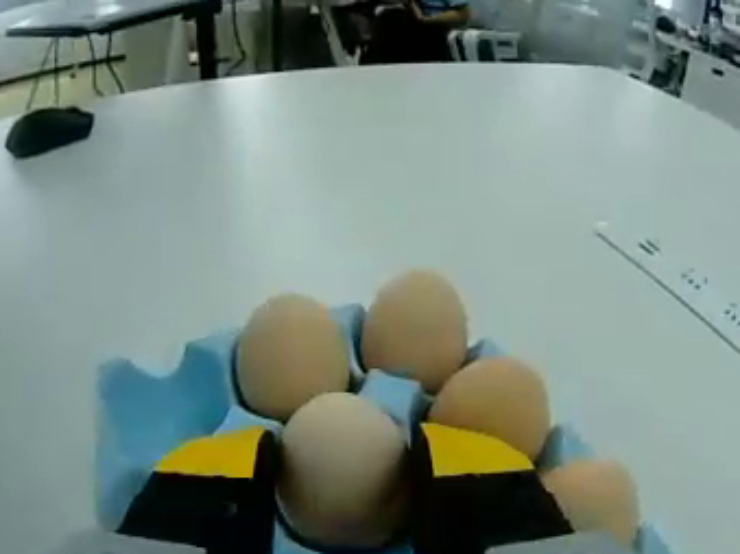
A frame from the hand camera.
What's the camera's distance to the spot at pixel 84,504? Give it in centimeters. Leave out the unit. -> 13.5
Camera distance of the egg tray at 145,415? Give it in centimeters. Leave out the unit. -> 14.4
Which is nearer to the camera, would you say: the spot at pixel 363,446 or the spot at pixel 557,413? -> spot at pixel 363,446
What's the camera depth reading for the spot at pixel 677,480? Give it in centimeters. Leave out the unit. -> 15.5
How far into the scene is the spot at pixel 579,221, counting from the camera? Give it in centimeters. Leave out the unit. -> 31.5
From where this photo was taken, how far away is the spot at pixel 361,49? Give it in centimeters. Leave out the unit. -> 203.8
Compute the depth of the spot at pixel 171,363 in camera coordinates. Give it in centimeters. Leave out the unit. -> 19.6
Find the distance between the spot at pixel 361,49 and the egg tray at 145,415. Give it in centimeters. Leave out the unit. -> 221.6
